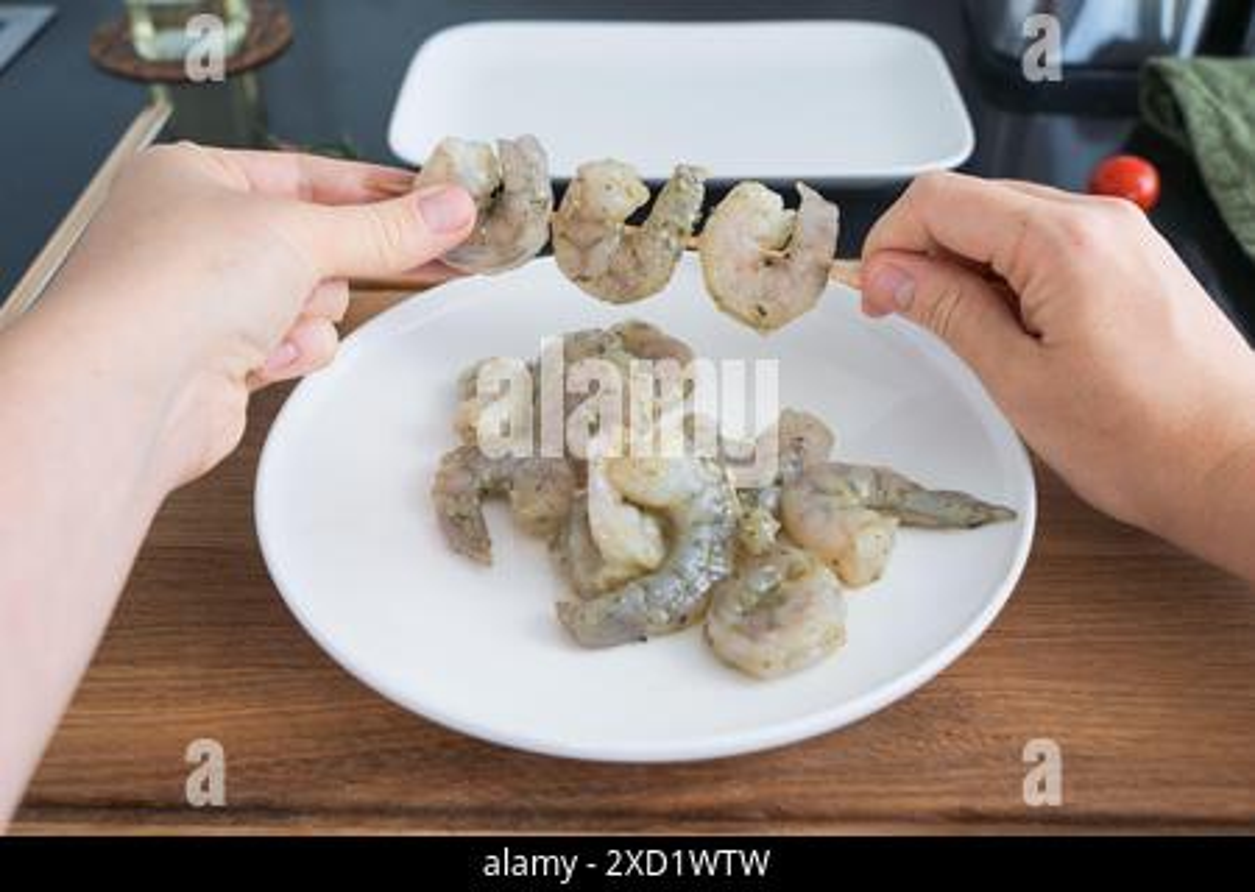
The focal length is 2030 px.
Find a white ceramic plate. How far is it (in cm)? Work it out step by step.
Pixel: (508, 617)
Endpoints: (257, 528), (1027, 533)
Size in pixels = sqrt((1027 - 257)^2 + (533 - 528)^2) = 770 px
Real size: about 26.3 cm
Distance from the camera = focal length * real size / size in pixels = 2030 * 26.3 / 770 = 69.3 cm
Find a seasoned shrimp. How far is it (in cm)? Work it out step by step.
Pixel: (871, 514)
Endpoints: (782, 517), (1013, 511)
Size in pixels = sqrt((1013 - 782)^2 + (517 - 511)^2) = 231 px
Real size: about 7.9 cm
Distance from the camera = focal length * real size / size in pixels = 2030 * 7.9 / 231 = 69.4 cm
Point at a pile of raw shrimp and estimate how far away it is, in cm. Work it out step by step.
Pixel: (690, 522)
Endpoints: (439, 472), (1013, 517)
Size in pixels = sqrt((1013 - 439)^2 + (517 - 472)^2) = 576 px
Real size: about 19.4 cm
Distance from the camera = focal length * real size / size in pixels = 2030 * 19.4 / 576 = 68.4 cm
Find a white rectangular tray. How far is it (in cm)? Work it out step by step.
Pixel: (695, 96)
Endpoints: (405, 85), (963, 107)
Size in pixels = sqrt((963 - 405)^2 + (107 - 85)^2) = 558 px
Real size: about 29.6 cm
Distance from the camera = focal length * real size / size in pixels = 2030 * 29.6 / 558 = 107.7 cm
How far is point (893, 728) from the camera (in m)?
0.665
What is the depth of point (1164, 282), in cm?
69.3
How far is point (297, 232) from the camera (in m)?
0.673
